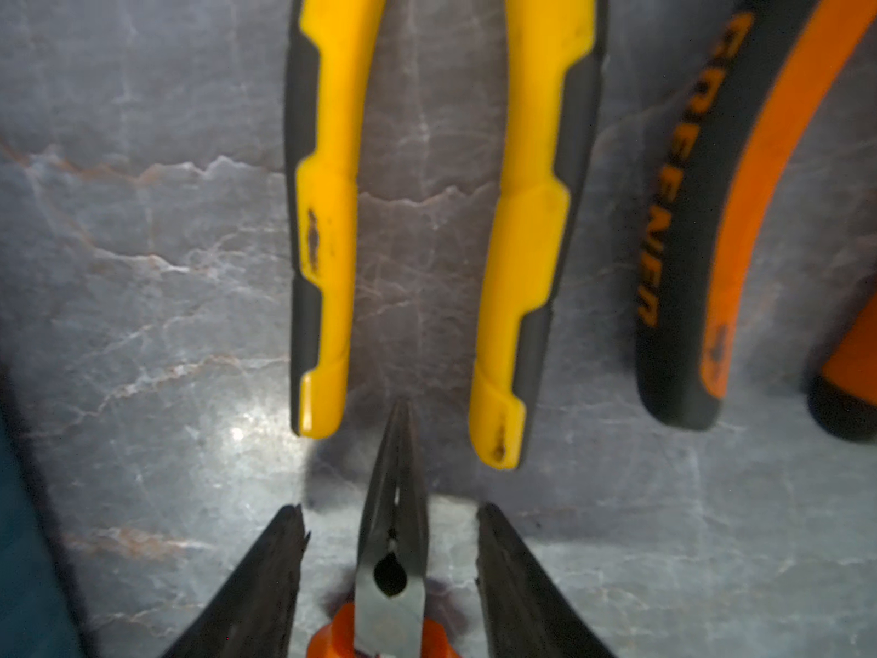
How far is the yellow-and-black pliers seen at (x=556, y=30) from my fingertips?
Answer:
About 102 millimeters
